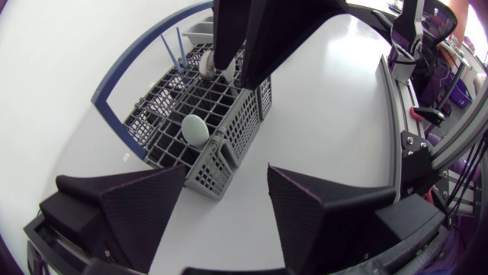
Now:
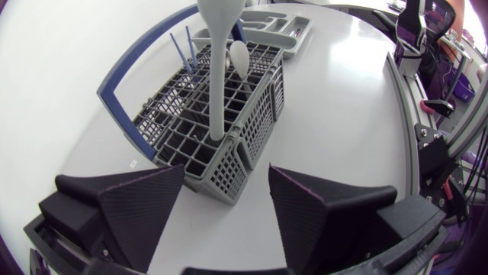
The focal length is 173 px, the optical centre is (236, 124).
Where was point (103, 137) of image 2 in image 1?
[97, 131]
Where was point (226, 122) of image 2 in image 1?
[211, 126]
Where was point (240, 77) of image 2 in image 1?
[227, 81]
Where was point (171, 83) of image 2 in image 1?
[161, 83]
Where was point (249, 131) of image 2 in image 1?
[234, 133]
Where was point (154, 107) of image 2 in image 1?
[145, 107]
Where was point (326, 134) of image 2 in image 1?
[312, 134]
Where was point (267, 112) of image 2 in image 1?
[253, 113]
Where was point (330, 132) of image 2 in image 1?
[316, 132]
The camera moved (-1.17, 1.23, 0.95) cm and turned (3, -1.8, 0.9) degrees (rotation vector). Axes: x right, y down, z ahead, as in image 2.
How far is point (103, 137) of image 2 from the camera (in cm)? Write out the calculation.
Match in image 1: (97, 131)
Lens distortion: too large to triangulate
Estimated depth ≈ 40.6 cm
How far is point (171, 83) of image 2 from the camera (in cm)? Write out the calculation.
Match in image 1: (161, 83)
Lens distortion: too large to triangulate
Estimated depth ≈ 24.7 cm
